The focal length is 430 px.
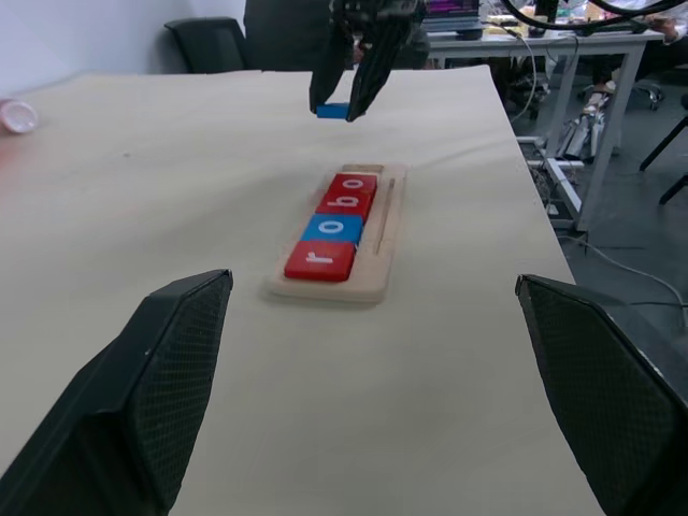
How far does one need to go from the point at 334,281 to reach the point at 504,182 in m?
0.174

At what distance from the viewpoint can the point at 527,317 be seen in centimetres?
10.0

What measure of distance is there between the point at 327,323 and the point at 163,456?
0.129 meters

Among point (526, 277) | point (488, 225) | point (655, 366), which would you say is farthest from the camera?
point (488, 225)

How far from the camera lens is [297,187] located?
319 mm

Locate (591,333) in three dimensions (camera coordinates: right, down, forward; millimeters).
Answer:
(43, 13, 73)

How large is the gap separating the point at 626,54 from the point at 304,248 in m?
1.405

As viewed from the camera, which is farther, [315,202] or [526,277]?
[315,202]

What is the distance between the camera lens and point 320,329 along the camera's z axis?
7.46 inches

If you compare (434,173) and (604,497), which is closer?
(604,497)

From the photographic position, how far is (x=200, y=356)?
0.081 metres

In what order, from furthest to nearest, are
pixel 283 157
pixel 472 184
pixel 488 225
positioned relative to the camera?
pixel 283 157 → pixel 472 184 → pixel 488 225

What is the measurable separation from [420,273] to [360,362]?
2.72 inches

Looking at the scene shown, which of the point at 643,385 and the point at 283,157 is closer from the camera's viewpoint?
the point at 643,385

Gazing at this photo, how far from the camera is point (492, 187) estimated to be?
30.4cm

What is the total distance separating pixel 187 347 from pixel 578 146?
2117 millimetres

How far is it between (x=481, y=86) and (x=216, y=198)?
15.97 inches

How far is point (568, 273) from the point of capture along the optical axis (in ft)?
0.700

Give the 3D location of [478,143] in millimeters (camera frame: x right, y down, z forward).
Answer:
(121, -105, 378)

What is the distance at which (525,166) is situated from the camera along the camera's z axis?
0.333m

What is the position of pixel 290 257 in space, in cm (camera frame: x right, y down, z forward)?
(-2.7, -0.2, 21.9)

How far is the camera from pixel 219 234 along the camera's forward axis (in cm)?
26.7

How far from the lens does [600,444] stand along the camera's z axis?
0.232 feet
